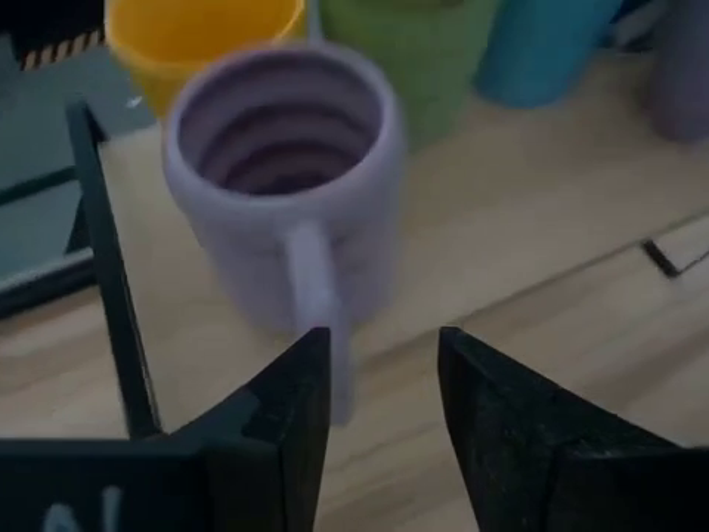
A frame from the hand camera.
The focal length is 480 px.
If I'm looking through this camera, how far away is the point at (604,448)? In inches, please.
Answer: 2.2in or so.
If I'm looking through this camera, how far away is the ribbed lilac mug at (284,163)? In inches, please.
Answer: 7.9in or so.
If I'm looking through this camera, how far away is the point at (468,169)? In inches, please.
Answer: 11.1in or so.
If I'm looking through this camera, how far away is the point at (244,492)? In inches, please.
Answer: 1.8in or so.
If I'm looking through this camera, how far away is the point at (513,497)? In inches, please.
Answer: 2.8in or so.
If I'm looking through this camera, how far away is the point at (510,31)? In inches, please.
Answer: 10.3in or so.
